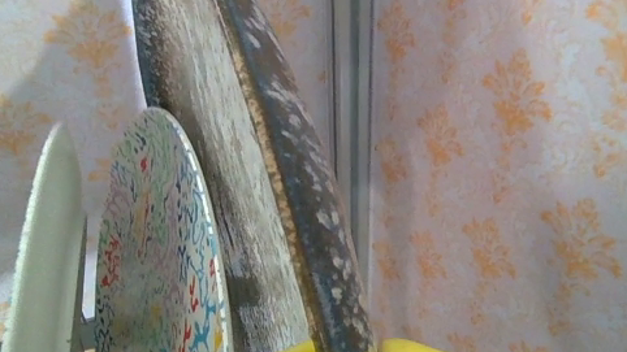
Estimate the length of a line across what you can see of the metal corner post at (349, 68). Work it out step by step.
Physical size ≈ 3.3 cm
Edge pixels: (333, 68), (370, 68)
Size in the image = 370 − 333 = 37 px
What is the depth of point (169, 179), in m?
0.24
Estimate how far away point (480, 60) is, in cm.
32.8
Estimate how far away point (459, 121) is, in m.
0.36
